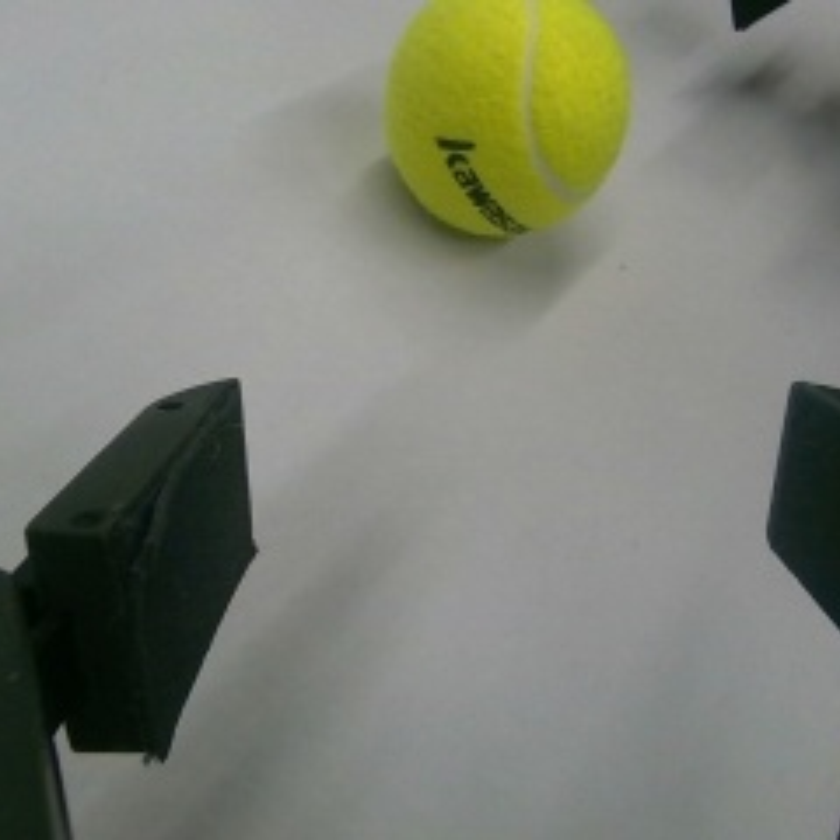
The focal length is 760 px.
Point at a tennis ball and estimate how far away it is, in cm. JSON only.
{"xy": [509, 78], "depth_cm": 17.8}
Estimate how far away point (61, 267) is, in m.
0.177
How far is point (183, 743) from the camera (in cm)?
13.4
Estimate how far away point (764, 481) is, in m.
0.214
